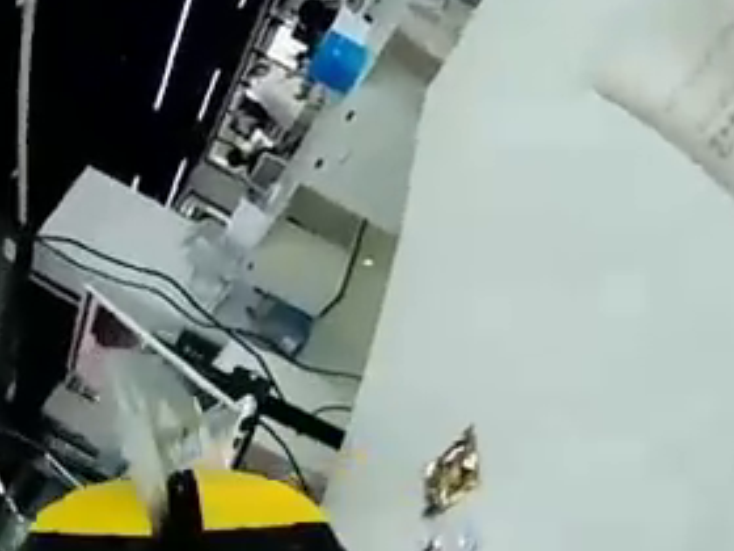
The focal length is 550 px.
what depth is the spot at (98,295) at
~23.8 inches

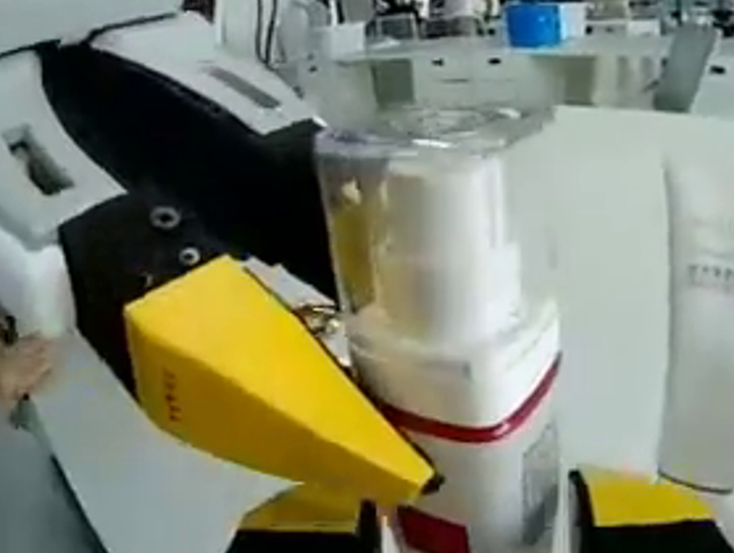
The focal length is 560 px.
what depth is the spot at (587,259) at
~19.5 inches

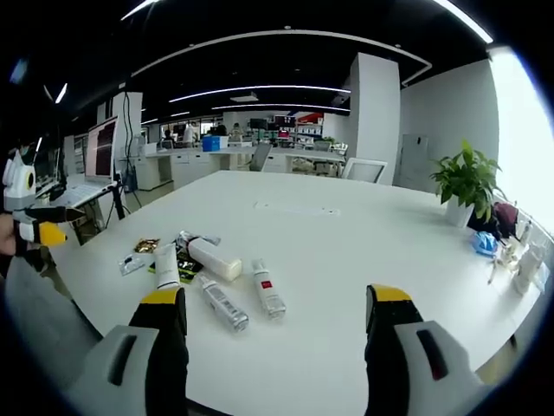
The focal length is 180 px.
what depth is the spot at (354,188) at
~41.5 inches

